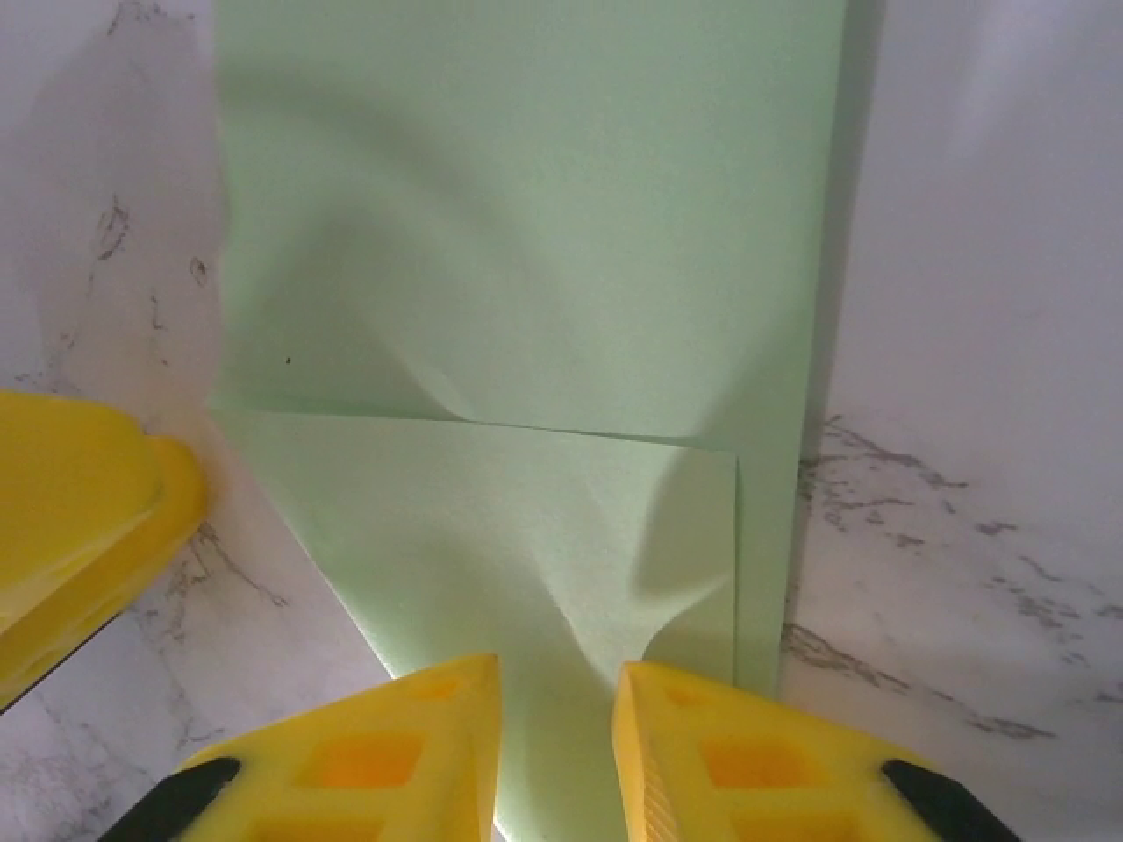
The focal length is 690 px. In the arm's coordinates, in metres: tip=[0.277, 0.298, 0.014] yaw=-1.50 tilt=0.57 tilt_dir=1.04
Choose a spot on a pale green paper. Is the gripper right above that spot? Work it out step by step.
Pale green paper: pixel (516, 211)
Spot straight below the gripper: (578, 681)
Gap right in the picture ≈ -0.008 m
Gap up in the picture ≈ 0.065 m
Picture right, in the arm's axes = (cos(yaw), sin(yaw)) = (cos(-1.50), sin(-1.50)) = (0.071, -0.997)
Picture up, in the arm's axes = (-sin(yaw), cos(yaw)) = (0.997, 0.071)
Move = gap right × picture right + gap up × picture up = -0.008 × (0.071, -0.997) + 0.065 × (0.997, 0.071) = (0.064, 0.013) m
Target = tip + move = (0.277, 0.298) + (0.064, 0.013) = (0.341, 0.311) m
Length of the move = √(0.064² + 0.013²) = 0.065 m
Lined up (within 0.02 m)? 0.065 ≥ 0.02, so no
